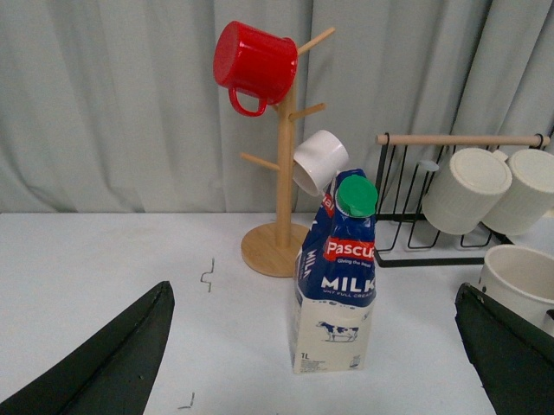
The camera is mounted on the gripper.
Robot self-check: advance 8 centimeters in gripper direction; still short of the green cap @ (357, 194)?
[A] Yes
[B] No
A
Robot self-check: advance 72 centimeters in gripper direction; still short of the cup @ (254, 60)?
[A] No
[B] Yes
A
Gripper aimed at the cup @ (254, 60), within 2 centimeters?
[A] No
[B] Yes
A
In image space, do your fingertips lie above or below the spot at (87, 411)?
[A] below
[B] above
B
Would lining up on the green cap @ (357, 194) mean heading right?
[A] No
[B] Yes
B
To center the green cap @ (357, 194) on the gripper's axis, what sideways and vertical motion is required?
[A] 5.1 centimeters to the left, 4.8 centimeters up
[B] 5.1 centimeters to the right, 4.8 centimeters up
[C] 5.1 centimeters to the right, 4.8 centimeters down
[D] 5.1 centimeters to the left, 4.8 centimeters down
C
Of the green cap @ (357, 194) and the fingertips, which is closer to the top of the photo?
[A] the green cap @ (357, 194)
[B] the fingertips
A
